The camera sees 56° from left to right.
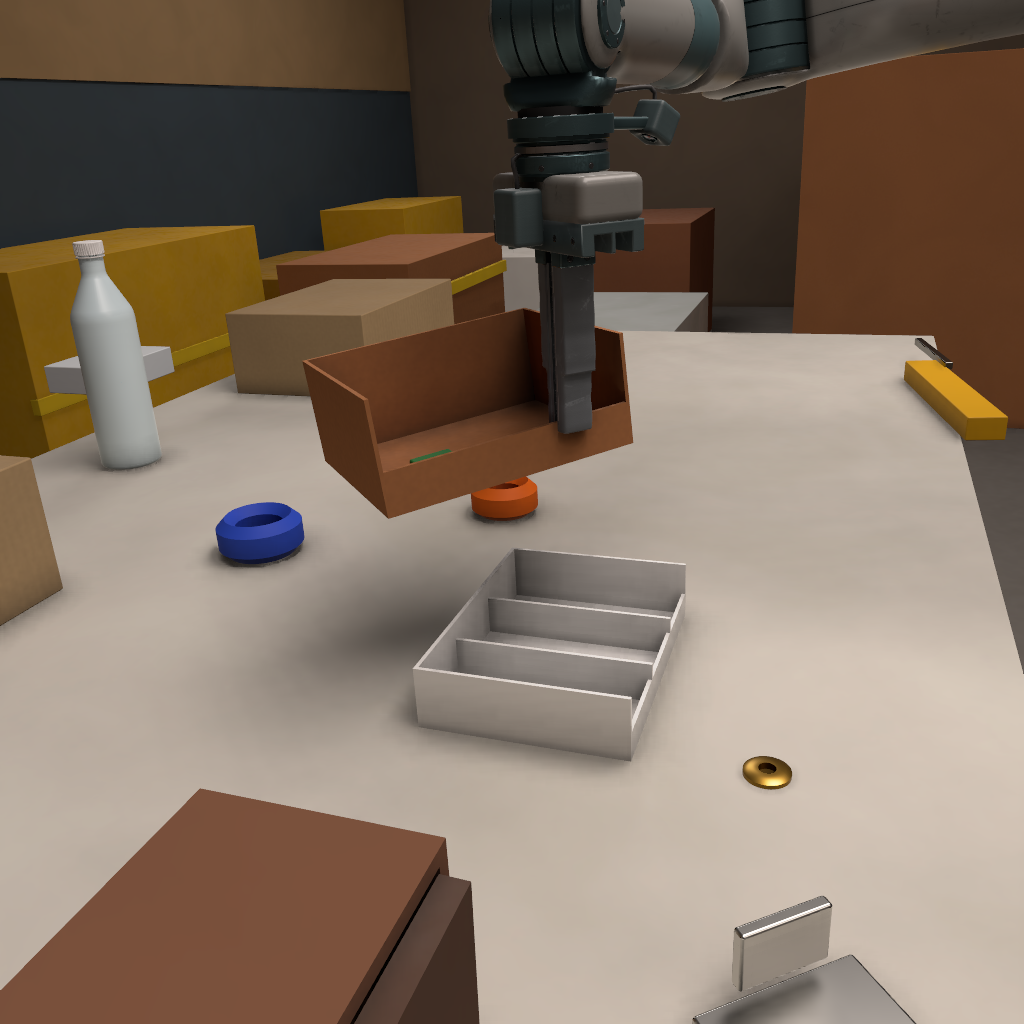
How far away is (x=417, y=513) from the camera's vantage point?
1.116 metres

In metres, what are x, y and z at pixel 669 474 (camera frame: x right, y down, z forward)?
(0.195, -0.046, 1.195)

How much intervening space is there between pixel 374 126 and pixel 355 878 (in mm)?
6435

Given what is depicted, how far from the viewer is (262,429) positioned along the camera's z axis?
1473mm

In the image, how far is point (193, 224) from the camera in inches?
180.91

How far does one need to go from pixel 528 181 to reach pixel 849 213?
11.224 ft

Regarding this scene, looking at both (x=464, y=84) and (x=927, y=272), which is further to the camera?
(x=464, y=84)

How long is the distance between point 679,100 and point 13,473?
5.982 meters

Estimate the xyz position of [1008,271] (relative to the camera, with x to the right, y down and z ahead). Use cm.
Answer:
(183.6, -88.9, 356.6)

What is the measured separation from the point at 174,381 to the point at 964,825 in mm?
3273

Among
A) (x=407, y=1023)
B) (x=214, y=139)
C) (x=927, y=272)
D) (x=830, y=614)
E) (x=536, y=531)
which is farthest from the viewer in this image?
(x=214, y=139)

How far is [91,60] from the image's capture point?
3.907 meters

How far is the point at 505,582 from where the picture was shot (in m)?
0.869

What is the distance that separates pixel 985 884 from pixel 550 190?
0.485m

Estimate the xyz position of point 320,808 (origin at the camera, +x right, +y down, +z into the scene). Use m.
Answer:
(-0.126, 0.195, 0.634)

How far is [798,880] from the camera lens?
0.553 m

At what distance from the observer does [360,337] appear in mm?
1570

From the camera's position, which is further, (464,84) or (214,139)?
(464,84)

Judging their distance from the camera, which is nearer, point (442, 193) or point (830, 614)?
point (830, 614)

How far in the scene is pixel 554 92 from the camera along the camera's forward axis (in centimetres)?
60.8

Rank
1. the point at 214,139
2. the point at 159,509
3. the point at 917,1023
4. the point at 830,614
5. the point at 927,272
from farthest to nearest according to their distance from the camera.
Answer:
the point at 214,139
the point at 927,272
the point at 159,509
the point at 830,614
the point at 917,1023

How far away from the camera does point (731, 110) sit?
19.724 feet

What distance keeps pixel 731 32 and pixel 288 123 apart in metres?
5.024
